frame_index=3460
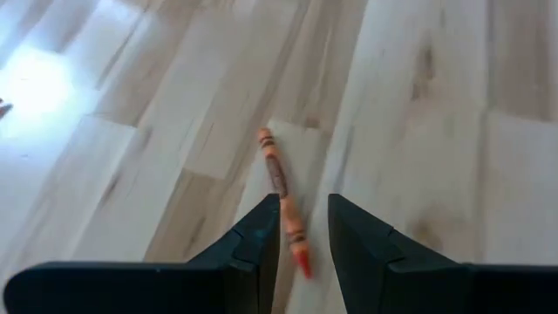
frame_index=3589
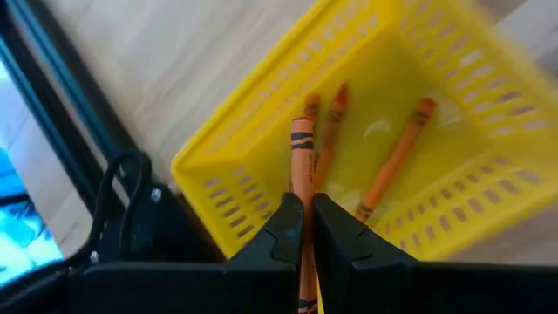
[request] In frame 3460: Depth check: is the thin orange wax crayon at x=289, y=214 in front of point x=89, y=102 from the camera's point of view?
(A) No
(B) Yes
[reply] (B)
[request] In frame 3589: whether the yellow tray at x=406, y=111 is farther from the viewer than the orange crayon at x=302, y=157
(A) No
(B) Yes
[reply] (B)
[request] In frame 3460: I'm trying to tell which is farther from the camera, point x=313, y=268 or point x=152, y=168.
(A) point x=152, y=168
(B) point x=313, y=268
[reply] (A)
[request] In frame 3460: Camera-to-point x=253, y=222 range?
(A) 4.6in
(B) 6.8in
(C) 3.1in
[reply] (C)
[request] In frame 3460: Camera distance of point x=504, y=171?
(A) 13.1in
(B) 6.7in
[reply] (B)
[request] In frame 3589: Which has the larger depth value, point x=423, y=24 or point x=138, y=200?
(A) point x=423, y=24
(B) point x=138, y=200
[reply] (B)
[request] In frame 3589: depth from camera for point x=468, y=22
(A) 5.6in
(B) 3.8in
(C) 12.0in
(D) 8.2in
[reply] (B)
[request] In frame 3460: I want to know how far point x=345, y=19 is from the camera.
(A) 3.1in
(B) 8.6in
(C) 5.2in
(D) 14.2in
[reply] (B)
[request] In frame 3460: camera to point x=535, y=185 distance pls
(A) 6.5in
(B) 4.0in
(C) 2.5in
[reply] (A)
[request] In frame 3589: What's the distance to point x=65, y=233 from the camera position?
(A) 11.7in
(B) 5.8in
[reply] (A)
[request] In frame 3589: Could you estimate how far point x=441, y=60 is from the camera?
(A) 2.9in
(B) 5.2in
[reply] (B)
